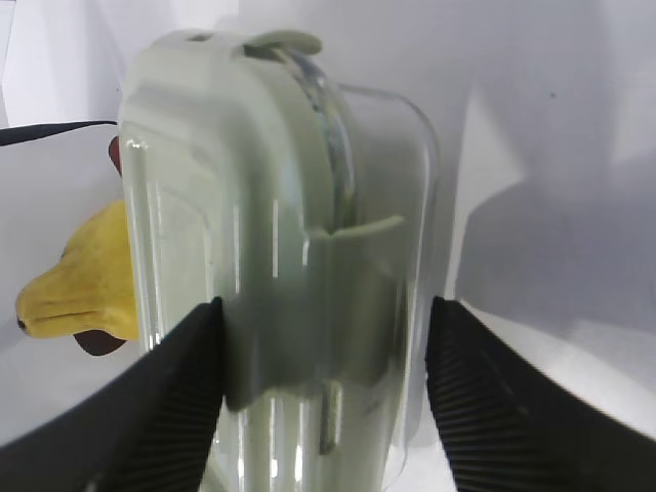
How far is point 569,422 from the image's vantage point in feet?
0.233

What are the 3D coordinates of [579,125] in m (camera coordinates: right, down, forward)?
(0.052, -0.021, 0.105)

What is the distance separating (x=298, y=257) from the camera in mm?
97

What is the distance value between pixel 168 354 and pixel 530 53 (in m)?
0.096

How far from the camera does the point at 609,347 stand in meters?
0.109

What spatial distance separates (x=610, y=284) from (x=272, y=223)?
72 mm

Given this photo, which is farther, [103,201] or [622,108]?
[103,201]

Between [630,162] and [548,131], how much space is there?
18 millimetres

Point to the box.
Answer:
[278,257]

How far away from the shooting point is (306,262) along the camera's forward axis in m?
0.096

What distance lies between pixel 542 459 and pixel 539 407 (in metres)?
0.013

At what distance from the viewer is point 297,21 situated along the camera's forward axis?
0.563 ft

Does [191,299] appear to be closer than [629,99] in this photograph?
No

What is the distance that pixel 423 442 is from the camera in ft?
0.533

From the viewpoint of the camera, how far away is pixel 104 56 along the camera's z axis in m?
0.342

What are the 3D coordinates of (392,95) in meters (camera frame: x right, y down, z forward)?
(0.018, -0.038, 0.144)

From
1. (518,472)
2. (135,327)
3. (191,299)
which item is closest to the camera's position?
(518,472)

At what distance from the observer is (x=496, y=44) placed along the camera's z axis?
11.6cm
